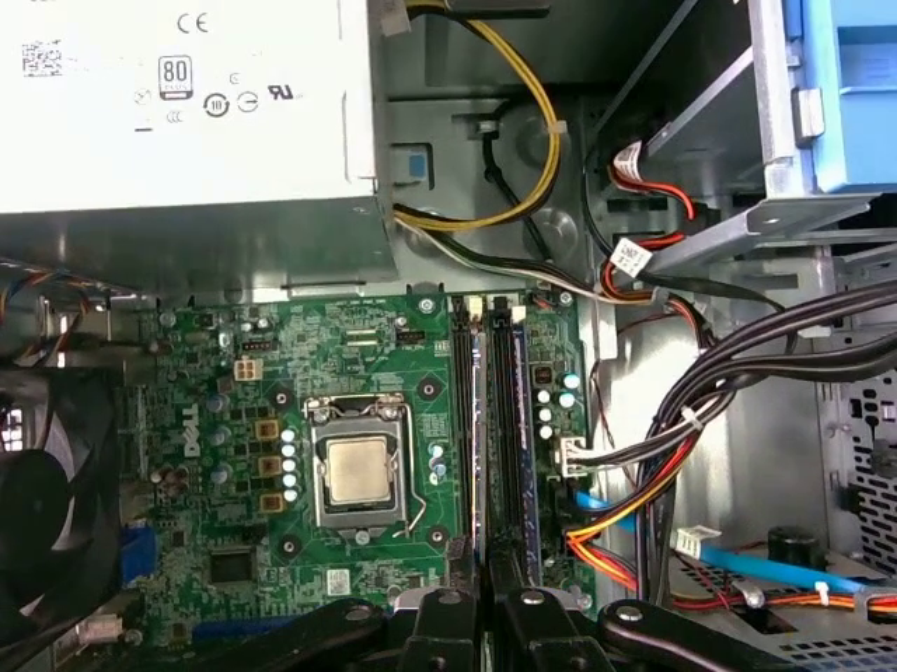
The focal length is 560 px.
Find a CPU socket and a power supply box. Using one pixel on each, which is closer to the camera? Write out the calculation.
CPU socket: at (359, 433), depth ≈ 27.9 cm
Power supply box: at (191, 140), depth ≈ 14.5 cm
Compare the depths: 14.5 < 27.9
Closer: power supply box
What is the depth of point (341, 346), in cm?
28.6
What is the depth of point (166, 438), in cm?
28.0
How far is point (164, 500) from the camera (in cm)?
27.8
